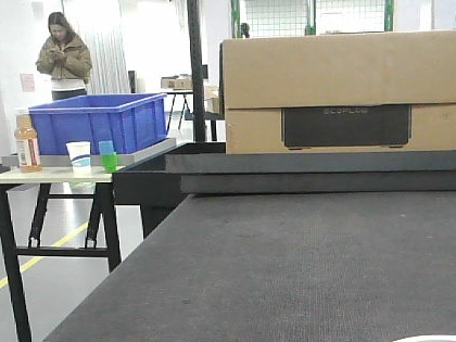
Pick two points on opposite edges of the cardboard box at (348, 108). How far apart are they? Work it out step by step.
Physical size: about 21.2 cm
Edges: (347, 34), (350, 150)
Size in the image = sqrt((350 - 347)^2 + (150 - 34)^2) = 116 px
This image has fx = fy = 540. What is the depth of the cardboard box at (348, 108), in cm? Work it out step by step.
Distance = focal length * physical size / size in the image = 540 * 21.2 / 116 = 98.7 cm
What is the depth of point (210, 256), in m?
0.731
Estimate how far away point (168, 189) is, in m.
1.490
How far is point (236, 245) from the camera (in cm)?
77.2
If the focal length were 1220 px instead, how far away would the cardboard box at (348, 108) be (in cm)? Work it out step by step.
Distance = focal length * physical size / size in the image = 1220 * 21.2 / 116 = 223.0 cm
